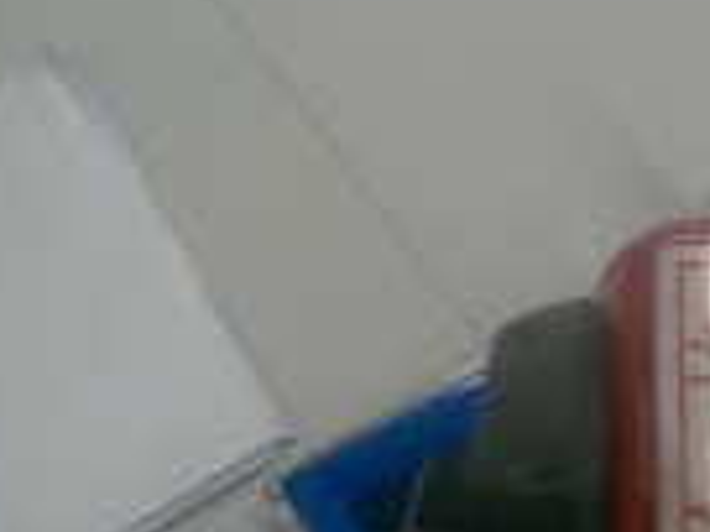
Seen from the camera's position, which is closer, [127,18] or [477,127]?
[477,127]

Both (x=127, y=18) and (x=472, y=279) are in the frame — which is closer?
(x=472, y=279)

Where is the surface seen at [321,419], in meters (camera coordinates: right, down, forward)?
(-0.005, 0.028, 0.209)

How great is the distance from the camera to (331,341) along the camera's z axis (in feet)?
0.714

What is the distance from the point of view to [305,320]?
22.1 cm

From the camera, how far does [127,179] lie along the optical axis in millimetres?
242

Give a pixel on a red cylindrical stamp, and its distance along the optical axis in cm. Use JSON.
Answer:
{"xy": [707, 466], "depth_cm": 8.6}

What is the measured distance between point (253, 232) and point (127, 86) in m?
0.048

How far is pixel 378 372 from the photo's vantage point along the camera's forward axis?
0.698ft

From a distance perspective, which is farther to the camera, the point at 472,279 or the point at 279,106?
the point at 279,106

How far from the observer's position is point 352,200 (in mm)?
235

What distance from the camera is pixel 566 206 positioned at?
22.7 centimetres

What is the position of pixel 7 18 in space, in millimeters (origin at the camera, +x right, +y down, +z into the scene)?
(-73, -53, 272)

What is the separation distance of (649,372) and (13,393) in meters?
0.152

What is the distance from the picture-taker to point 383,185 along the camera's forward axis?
9.26 inches

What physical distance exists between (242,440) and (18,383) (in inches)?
1.66

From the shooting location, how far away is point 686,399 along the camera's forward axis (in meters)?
0.090
